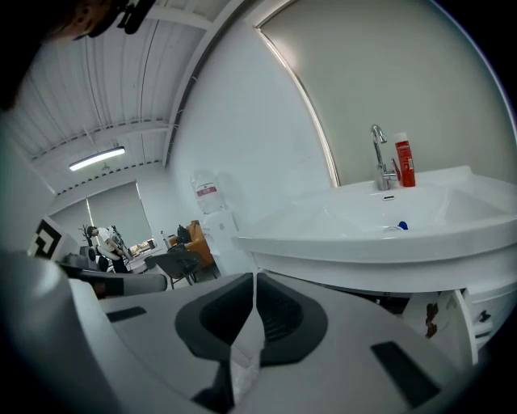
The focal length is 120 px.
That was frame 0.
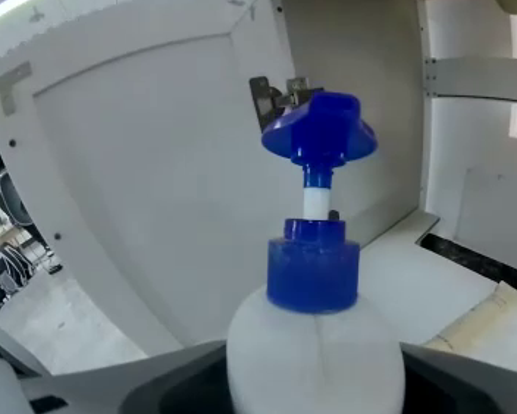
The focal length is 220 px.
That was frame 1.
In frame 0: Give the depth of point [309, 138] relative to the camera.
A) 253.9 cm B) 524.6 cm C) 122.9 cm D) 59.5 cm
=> D
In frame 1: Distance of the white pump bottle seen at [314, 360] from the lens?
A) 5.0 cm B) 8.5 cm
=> A
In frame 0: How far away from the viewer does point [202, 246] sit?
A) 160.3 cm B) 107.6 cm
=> A
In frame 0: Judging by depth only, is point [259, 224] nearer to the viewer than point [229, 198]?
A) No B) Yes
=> B
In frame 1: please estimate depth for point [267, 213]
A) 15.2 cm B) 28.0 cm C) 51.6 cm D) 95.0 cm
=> B
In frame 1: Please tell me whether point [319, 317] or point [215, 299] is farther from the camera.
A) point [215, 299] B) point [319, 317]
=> A
